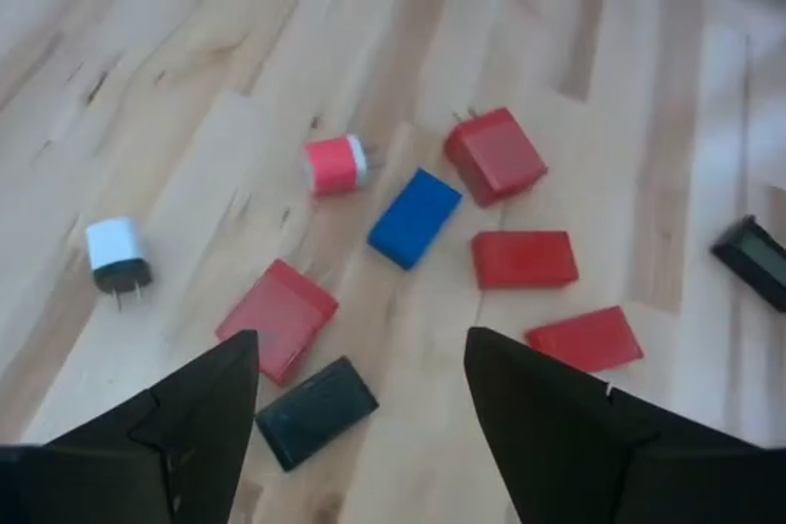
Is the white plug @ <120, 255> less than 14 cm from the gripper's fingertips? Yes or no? No
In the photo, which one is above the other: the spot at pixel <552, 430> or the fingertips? The fingertips
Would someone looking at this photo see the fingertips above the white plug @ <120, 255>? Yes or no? No
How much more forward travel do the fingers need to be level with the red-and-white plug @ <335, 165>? 20.4 cm
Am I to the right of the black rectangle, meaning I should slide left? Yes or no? Yes
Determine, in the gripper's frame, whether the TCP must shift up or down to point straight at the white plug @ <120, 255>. Down
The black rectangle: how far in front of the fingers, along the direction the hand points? 11.4 cm
